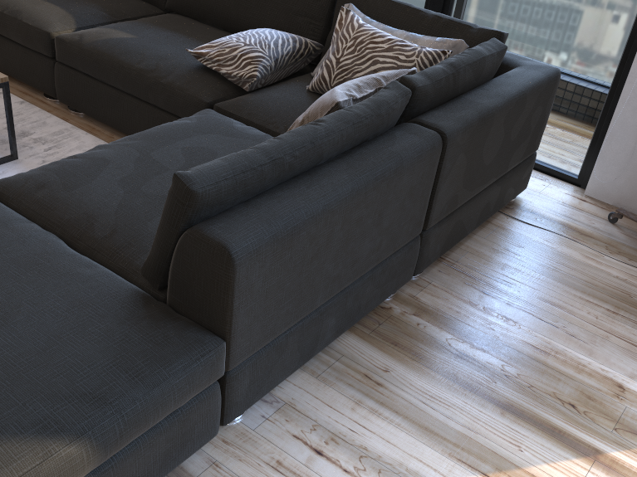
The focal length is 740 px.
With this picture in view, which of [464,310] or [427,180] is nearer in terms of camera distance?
[427,180]

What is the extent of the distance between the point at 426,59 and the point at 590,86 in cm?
96

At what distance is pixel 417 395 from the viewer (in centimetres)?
212

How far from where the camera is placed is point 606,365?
2.35 meters

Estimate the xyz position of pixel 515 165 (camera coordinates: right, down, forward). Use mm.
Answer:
(790, -292, 2985)

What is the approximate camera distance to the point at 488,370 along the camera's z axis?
7.40 ft

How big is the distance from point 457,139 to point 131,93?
1477mm

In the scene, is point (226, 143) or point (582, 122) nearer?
point (226, 143)

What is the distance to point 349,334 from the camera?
2.32 metres

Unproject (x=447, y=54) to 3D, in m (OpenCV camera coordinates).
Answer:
(0.47, -0.68, 2.76)

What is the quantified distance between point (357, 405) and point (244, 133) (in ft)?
3.50

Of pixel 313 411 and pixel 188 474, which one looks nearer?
pixel 188 474

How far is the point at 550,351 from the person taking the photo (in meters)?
2.37

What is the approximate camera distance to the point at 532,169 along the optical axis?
3.22 meters

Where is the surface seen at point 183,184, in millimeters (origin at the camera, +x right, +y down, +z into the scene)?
(-295, -118, 1617)

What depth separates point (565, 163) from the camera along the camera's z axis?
3474mm

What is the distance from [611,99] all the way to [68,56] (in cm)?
238

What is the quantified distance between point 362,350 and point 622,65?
180 cm

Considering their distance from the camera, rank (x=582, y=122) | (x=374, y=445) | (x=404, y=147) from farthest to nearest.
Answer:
(x=582, y=122)
(x=404, y=147)
(x=374, y=445)

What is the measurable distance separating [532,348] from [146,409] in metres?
1.35

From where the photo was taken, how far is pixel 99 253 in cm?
196

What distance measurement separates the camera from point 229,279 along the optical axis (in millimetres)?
1632

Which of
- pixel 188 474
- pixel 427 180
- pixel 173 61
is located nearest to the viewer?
pixel 188 474
